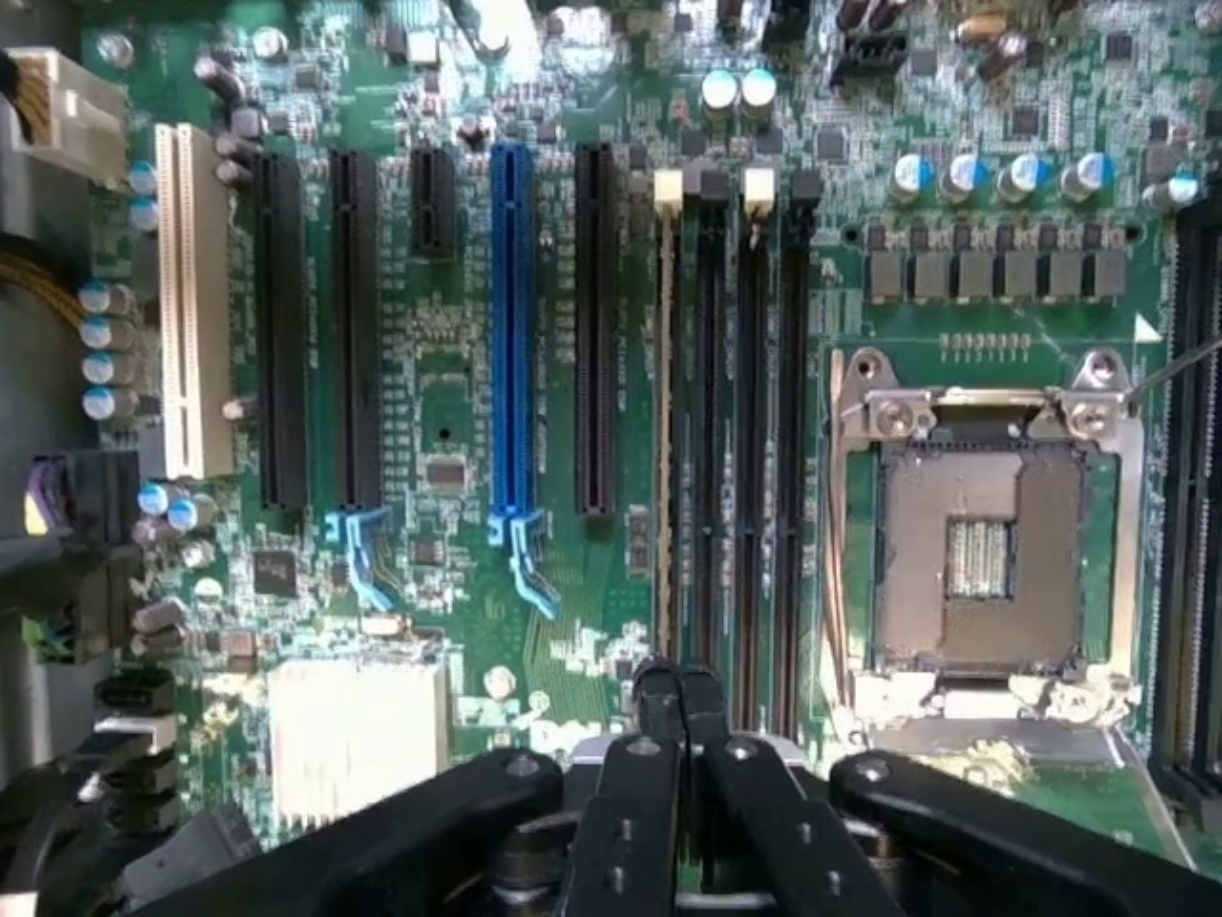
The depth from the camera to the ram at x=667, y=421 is 18.8 centimeters.
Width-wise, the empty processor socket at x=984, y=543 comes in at 4.9 centimeters.
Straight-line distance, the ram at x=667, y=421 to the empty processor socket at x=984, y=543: 8.5 centimeters.
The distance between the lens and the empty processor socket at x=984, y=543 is 18.6 centimeters.
